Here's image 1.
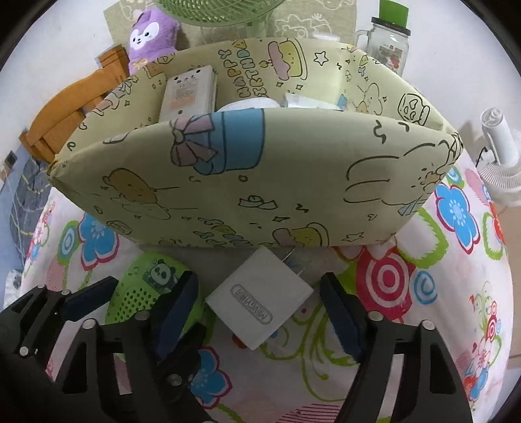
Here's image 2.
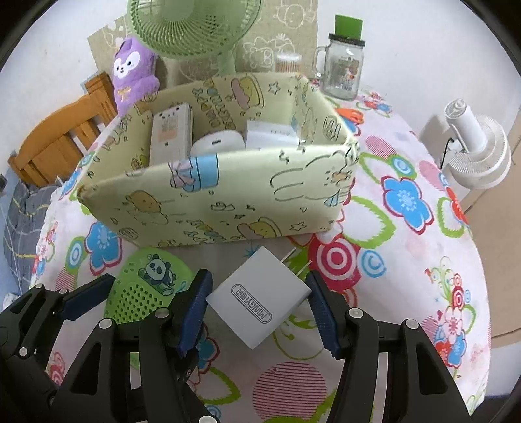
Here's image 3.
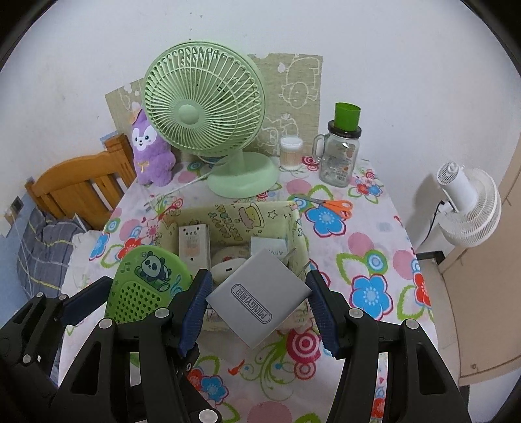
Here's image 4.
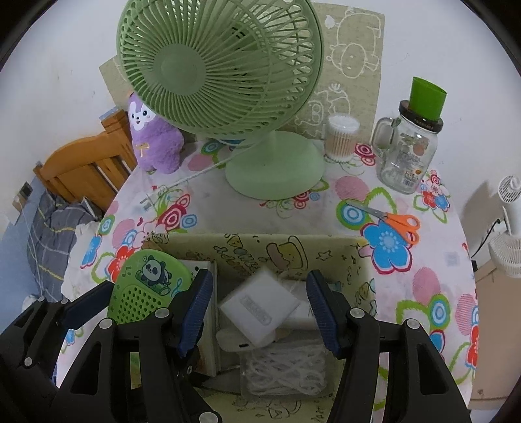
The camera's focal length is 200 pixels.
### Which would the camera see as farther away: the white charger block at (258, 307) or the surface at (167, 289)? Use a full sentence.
When the white charger block at (258, 307) and the surface at (167, 289) are compared by camera distance, the farther is the white charger block at (258, 307).

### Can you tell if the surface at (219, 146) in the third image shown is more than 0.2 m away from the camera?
yes

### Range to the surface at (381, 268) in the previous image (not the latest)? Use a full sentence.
The surface at (381, 268) in the previous image (not the latest) has a depth from the camera of 0.30 m.

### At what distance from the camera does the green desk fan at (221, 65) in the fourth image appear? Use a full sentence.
The camera's distance to the green desk fan at (221, 65) in the fourth image comes out to 0.11 m.

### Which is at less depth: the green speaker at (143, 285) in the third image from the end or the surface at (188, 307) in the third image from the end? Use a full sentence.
Of the two, the green speaker at (143, 285) in the third image from the end and the surface at (188, 307) in the third image from the end, the one nearest the camera is the surface at (188, 307) in the third image from the end.

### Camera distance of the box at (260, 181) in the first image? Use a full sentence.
The distance from the camera to the box at (260, 181) in the first image is 0.07 m.

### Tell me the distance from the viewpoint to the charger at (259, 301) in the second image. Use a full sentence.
The estimated depth of the charger at (259, 301) in the second image from the camera is 0.10 m.

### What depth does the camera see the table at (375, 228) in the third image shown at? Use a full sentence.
The z-distance from the camera to the table at (375, 228) in the third image shown is 0.36 m.

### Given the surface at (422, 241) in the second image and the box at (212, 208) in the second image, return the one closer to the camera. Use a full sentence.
Of the box at (212, 208) in the second image and the surface at (422, 241) in the second image, the one nearer the lens is the box at (212, 208) in the second image.

